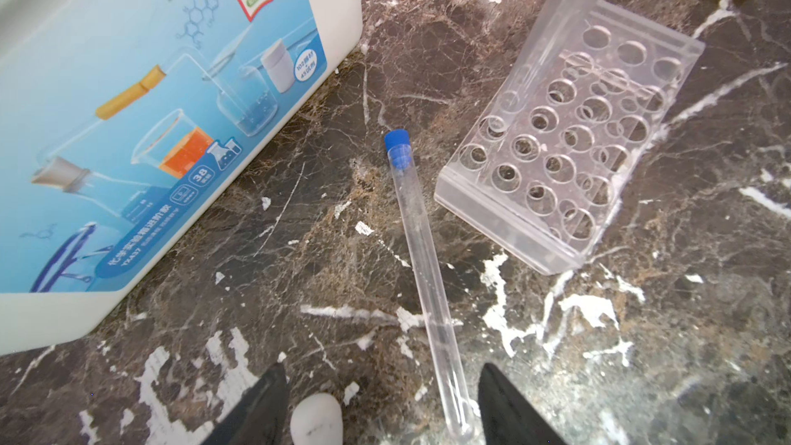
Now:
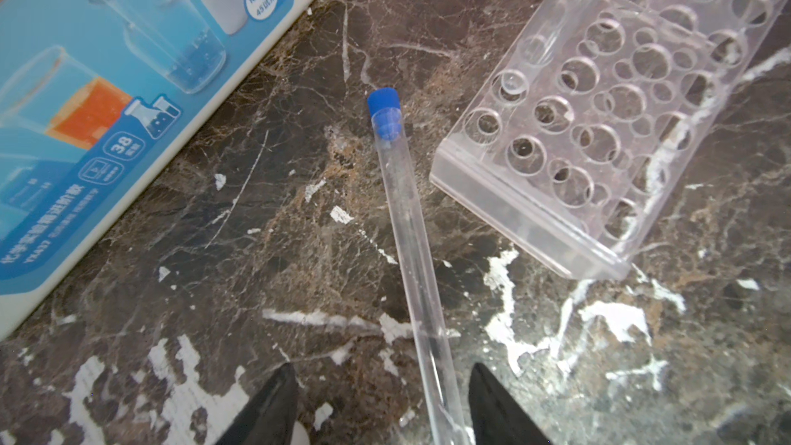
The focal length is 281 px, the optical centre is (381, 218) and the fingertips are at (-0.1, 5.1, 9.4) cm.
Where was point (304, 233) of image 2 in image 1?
[334, 243]
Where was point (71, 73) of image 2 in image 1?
[182, 126]
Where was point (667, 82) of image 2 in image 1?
[616, 122]
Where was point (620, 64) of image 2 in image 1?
[576, 110]
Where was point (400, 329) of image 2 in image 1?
[413, 320]
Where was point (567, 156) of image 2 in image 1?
[543, 179]
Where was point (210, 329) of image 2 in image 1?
[257, 322]
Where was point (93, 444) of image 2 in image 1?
[159, 420]
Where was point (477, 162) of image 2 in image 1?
[470, 183]
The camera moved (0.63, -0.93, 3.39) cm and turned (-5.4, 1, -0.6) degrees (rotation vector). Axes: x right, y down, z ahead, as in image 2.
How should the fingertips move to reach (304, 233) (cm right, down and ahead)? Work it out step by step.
Same point in image 1: (334, 243)
Lens distortion: small
Without the rotation = (334, 243) rotated by (5.4, -1, 0.6) degrees = (329, 216)
Parallax in x = 329 - 304 = 25 px
Pixels from centre = 329 - 381 = -52 px
Depth = (focal length × move right - pixels from centre × move ahead) / parallax = (281 × 0.63 - (-52) × 3.39) / 25 = (177.03 - (-176.28)) / 25 = 353.31 / 25 = 14.1 cm
Right of the camera = (x - centre x) × depth / focal length = (304 - 381) × 14.1 / 281 = -3.9 cm
Down from the camera = (y - centre y) × depth / focal length = (233 - 218) × 14.1 / 281 = 0.8 cm
From the fingertips = (right, down, depth) - fingertips = (-3.9, 0.8, 14.1) - (-0.1, 5.1, 9.4) = (-3.8, -4.3, 4.7) cm
If I closed now, would that point be between the fingertips? no
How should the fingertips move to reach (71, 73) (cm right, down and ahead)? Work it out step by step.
Same point in image 1: (182, 126)
Lens distortion: small
Without the rotation = (182, 126) rotated by (5.4, -1, 0.6) degrees = (168, 92)
Parallax in x = 168 - 71 = 97 px
Pixels from centre = 168 - 381 = -213 px
Depth = (focal length × move right - pixels from centre × move ahead) / parallax = (281 × 0.63 - (-213) × 3.39) / 97 = (177.03 - (-722.07)) / 97 = 899.1 / 97 = 9.3 cm
Right of the camera ≈ -10.2 cm
Down from the camera ≈ -4.5 cm
From the fingertips = (right, down, depth) - fingertips = (-10.2, -4.5, 9.3) - (-0.1, 5.1, 9.4) = (-10.1, -9.6, -0.1) cm
If I closed now, would that point be between the fingertips? no
